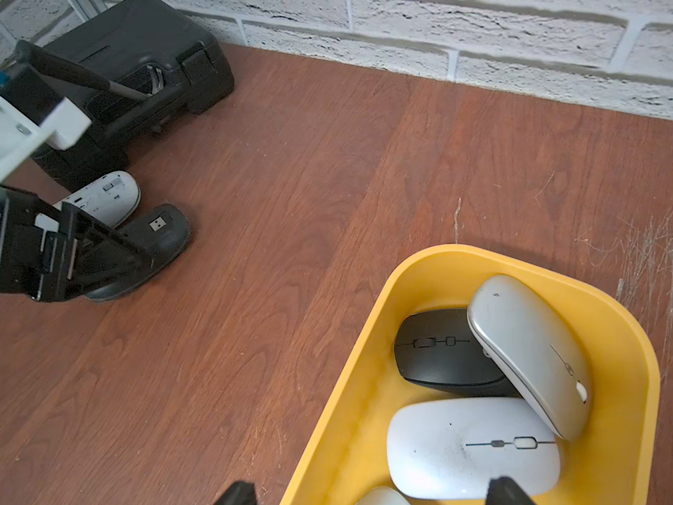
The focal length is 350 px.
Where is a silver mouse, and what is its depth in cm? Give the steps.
Location: (527, 353)
Endpoints: (481, 286), (587, 412)
Size in pixels = √((587 − 481)² + (412 − 286)²) = 165 px
Real size ≈ 10.2 cm
Distance from the camera = focal length × real size / size in pixels = 350 × 10.2 / 165 = 21.6 cm
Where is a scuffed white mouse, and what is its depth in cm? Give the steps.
Location: (468, 449)
Endpoints: (387, 453), (557, 445)
Size in pixels = √((557 − 387)² + (453 − 445)²) = 170 px
Real size ≈ 11.0 cm
Distance from the camera = focal length × real size / size in pixels = 350 × 11.0 / 170 = 22.6 cm
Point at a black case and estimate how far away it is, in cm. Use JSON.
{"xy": [132, 53], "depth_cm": 39.8}
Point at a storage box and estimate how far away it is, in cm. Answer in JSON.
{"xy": [645, 374], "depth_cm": 19.2}
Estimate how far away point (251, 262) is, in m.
0.334
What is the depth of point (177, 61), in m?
0.393
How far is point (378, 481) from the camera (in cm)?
24.5
